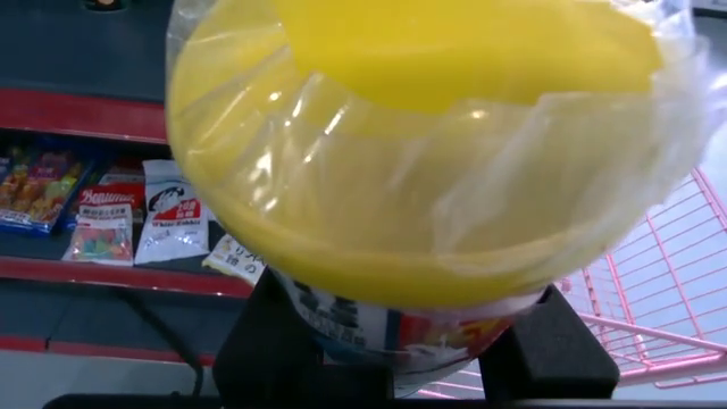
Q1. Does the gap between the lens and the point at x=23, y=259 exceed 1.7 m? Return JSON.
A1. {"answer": false}

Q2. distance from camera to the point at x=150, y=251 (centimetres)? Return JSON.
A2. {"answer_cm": 71.4}

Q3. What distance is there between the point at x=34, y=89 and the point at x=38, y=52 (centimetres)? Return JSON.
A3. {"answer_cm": 6.7}

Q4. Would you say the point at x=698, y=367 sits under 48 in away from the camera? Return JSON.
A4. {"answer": true}

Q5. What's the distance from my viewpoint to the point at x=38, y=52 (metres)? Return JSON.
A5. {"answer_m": 0.406}

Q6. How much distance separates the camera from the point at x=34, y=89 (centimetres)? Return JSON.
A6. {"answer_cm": 37.1}

